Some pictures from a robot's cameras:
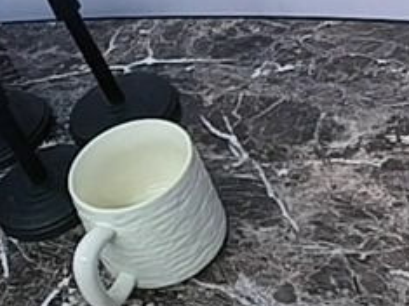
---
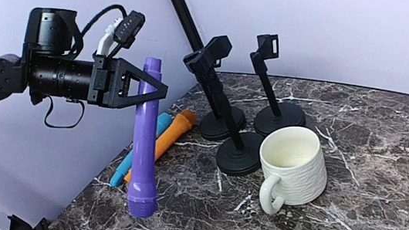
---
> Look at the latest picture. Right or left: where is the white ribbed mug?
right
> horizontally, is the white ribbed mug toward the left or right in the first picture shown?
left
